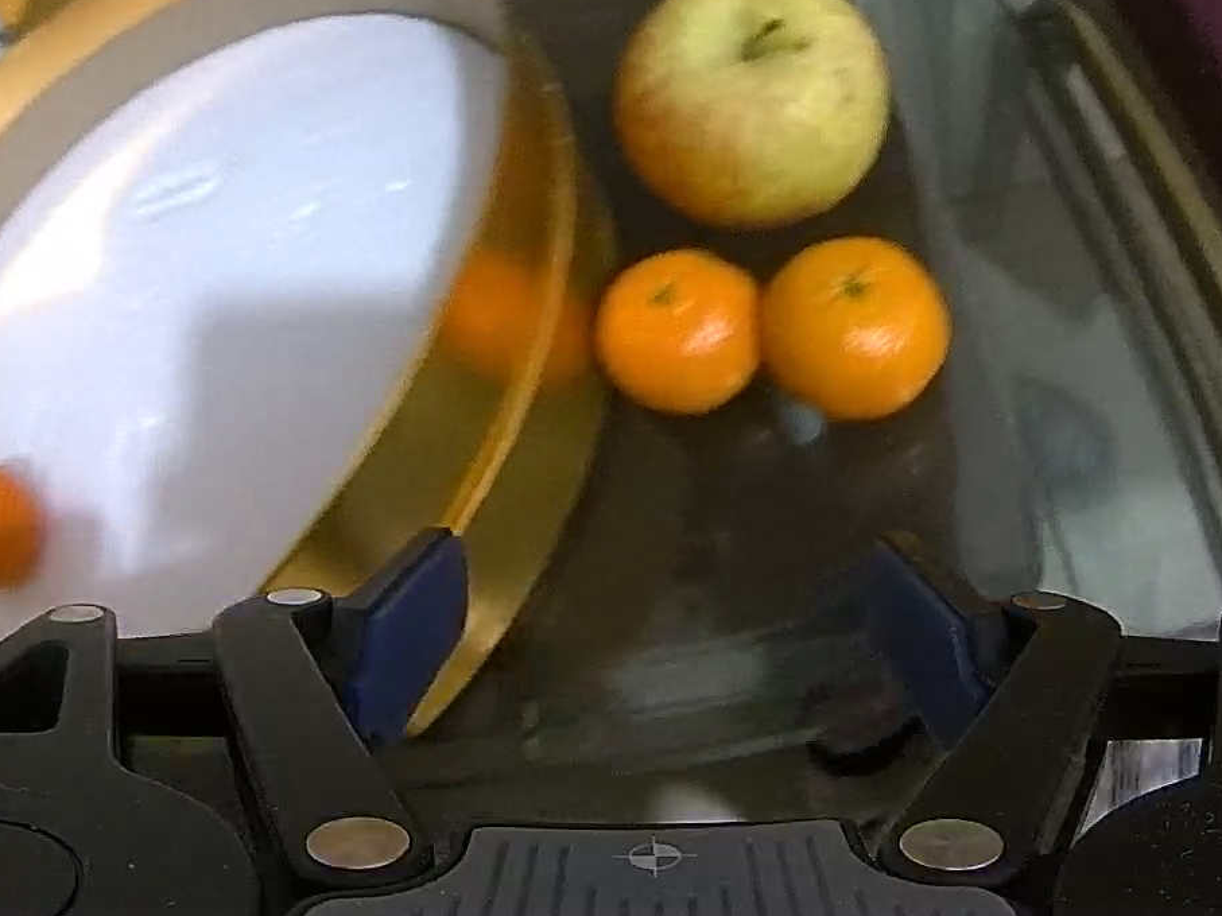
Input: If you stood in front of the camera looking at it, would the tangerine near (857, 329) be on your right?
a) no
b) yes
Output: a
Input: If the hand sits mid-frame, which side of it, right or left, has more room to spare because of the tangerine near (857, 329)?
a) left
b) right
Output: a
